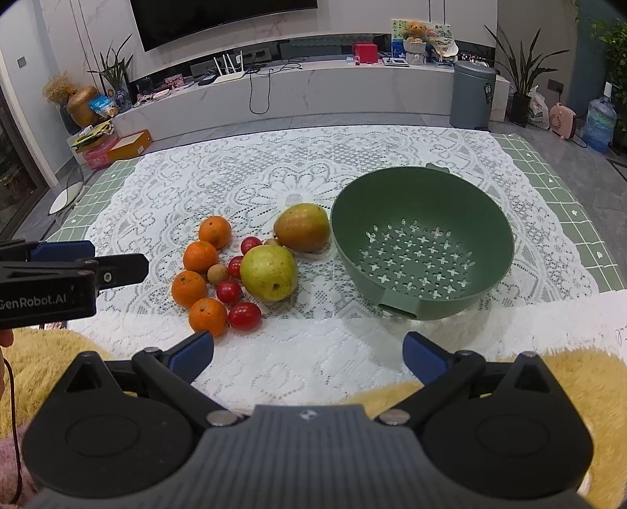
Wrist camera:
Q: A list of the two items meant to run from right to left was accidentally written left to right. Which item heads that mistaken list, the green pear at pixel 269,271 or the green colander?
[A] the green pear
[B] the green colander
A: [A] the green pear
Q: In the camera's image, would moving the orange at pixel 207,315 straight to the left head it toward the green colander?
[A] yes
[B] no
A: [B] no
